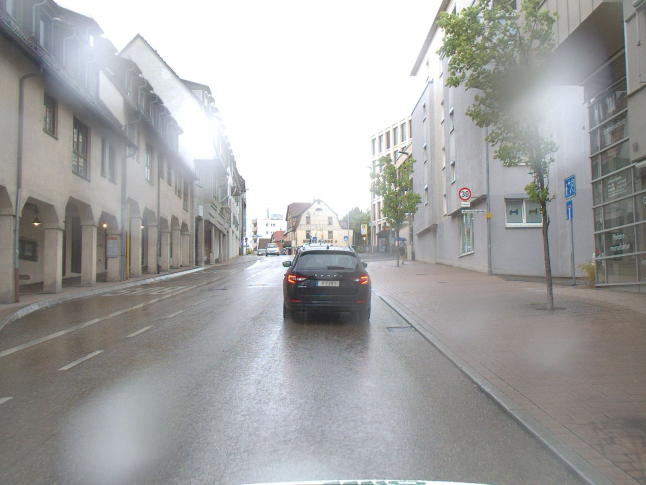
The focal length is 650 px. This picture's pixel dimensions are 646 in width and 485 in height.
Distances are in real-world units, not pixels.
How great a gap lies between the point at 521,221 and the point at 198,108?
27.1m

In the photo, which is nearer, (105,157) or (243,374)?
(243,374)

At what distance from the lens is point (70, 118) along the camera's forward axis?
22653 millimetres

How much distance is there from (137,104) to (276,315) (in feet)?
79.2

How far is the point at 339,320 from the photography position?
12.2m

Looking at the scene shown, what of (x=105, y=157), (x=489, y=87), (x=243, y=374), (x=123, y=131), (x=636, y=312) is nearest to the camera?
(x=243, y=374)

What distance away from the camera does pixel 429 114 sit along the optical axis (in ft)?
139

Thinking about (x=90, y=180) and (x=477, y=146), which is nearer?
(x=90, y=180)

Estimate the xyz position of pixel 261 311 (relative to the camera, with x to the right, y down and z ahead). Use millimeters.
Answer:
(-1392, 1500, 14875)

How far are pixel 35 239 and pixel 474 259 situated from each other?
20.2m

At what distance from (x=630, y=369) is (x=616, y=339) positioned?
2226 millimetres

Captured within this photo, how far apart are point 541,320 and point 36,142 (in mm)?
15307

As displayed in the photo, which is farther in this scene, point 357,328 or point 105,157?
point 105,157

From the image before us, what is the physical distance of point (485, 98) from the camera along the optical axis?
13.8 meters

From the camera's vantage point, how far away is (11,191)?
17968 mm

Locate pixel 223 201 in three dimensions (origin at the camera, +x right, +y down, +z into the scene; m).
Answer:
(-8.38, -3.28, 54.98)

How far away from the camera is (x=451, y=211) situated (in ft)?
120

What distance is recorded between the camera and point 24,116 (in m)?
18.7

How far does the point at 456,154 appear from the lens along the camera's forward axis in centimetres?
3501

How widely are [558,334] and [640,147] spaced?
462 cm

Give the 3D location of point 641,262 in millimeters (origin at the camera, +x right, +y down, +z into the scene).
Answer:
(8048, 489, 16258)

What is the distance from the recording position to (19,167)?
60.6 ft

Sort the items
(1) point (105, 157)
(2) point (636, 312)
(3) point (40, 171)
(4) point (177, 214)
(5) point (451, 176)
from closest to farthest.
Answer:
(2) point (636, 312) → (3) point (40, 171) → (1) point (105, 157) → (5) point (451, 176) → (4) point (177, 214)
